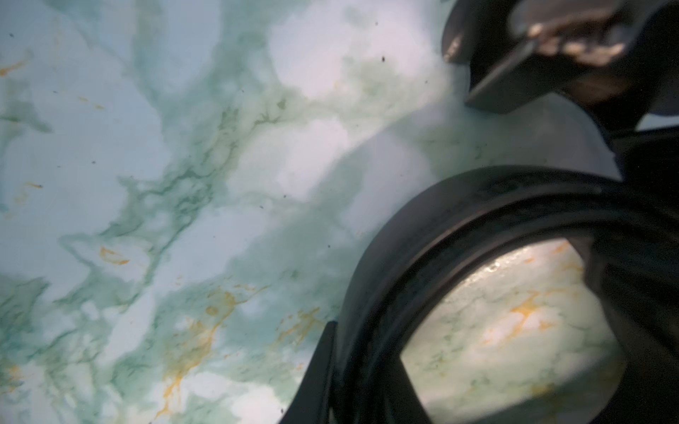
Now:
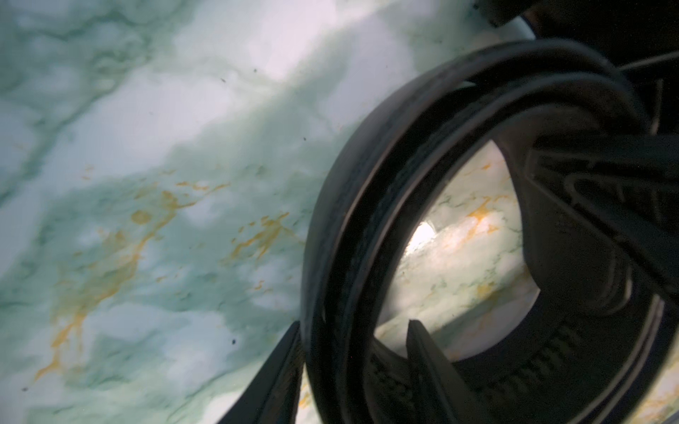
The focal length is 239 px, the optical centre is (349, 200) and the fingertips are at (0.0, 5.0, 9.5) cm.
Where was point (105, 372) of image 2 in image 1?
[195, 420]
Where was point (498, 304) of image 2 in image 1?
[564, 409]
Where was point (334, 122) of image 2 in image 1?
[354, 230]
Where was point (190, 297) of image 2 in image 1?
[248, 371]
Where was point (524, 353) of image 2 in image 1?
out of view
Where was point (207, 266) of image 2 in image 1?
[258, 349]
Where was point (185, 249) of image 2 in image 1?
[242, 335]
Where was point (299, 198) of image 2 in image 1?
[328, 295]
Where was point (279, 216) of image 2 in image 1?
[312, 310]
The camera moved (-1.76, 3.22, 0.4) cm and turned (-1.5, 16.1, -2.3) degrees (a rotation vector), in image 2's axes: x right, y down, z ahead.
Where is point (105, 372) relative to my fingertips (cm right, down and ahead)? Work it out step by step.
In image 1: (195, 420)
Lens distortion: small
Without the rotation = (195, 420) rotated by (1.5, -16.1, 2.3) degrees = (70, 458)
Shift in y = 458 - 372 = 86 px
Pixels from centre = 458 - 200 = 258 px
Depth = (focal length * move down - pixels from centre * move ahead) / shift = (239 * 3.22 - 258 * 0.4) / 86 = (769.58 - 103.2) / 86 = 666.38 / 86 = 7.7 cm
Right of the camera ~ -7.9 cm
Down from the camera ~ 5.3 cm
Offset = (right, down, depth) - fingertips = (-7.9, 5.3, 7.7) - (0.0, 5.0, 9.5) = (-7.9, 0.3, -1.8) cm
Between the fingers? no
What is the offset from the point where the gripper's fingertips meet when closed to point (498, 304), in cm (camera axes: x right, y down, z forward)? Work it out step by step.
In image 1: (564, 409)
Lens distortion: small
Without the rotation = (564, 409) rotated by (1.5, -16.1, 2.3) degrees = (456, 370)
Shift in y = 370 - 304 = 66 px
Pixels from centre = 370 - 200 = 170 px
Depth = (focal length * move down - pixels from centre * move ahead) / shift = (239 * 3.22 - 170 * 0.4) / 66 = (769.58 - 68) / 66 = 701.58 / 66 = 10.6 cm
Right of the camera ~ 6.6 cm
Down from the camera ~ 4.3 cm
Offset = (right, down, depth) - fingertips = (6.6, 4.3, 10.6) - (0.0, 5.0, 9.5) = (6.6, -0.7, 1.1) cm
Between the fingers? no
